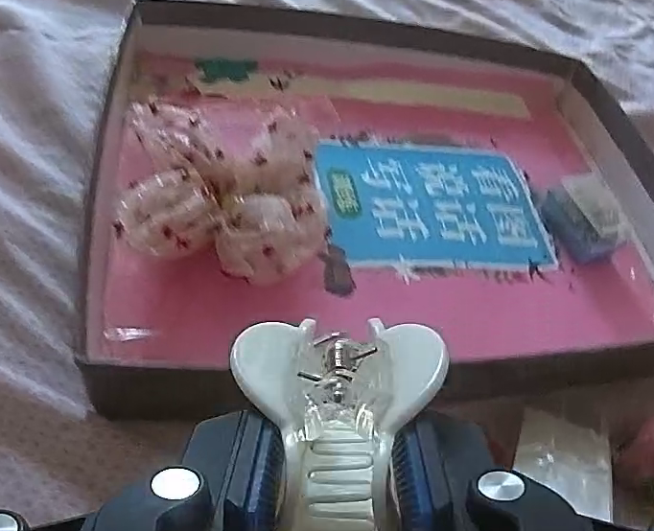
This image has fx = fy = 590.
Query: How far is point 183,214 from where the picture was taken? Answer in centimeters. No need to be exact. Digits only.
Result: 21
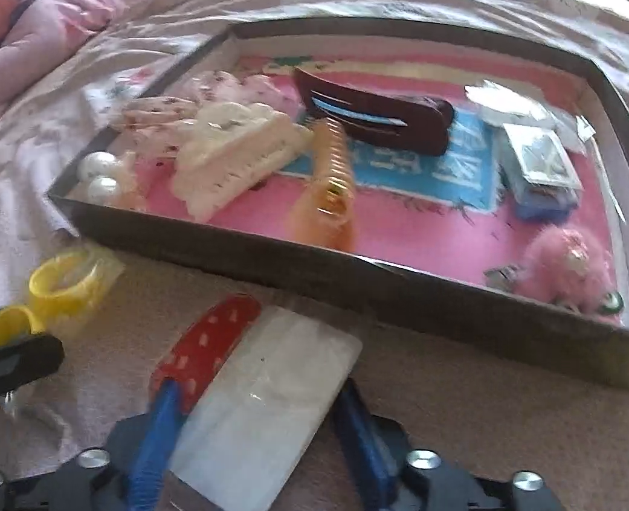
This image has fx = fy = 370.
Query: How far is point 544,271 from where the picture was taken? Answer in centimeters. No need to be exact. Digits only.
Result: 11
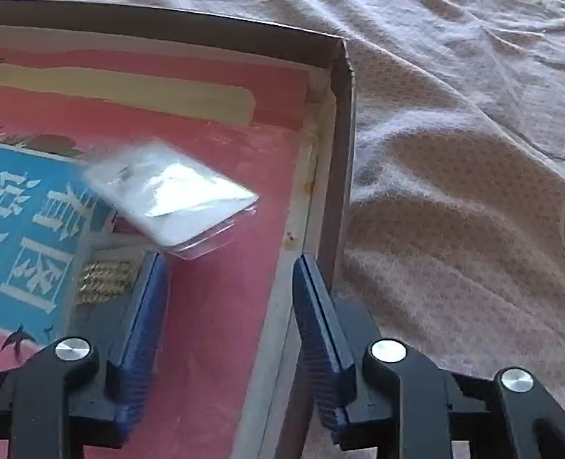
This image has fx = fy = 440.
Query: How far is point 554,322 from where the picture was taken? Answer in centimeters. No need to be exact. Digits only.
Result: 16
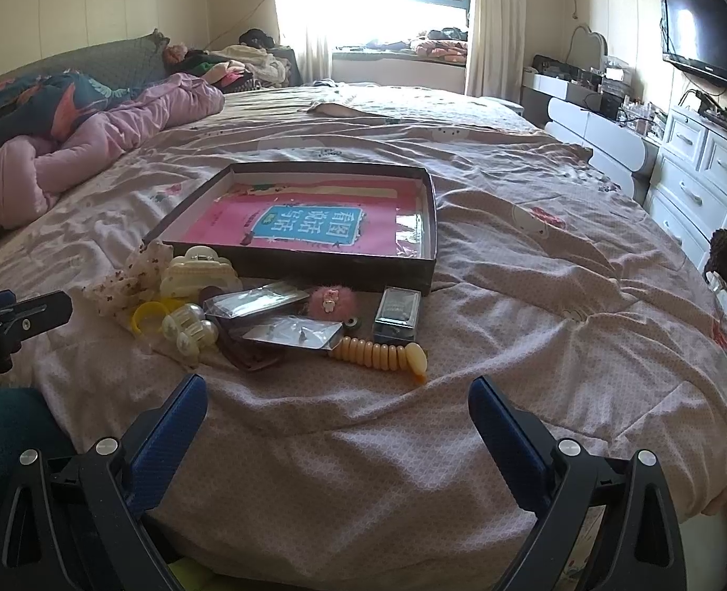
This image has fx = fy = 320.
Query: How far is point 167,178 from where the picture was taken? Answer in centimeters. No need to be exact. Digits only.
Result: 50
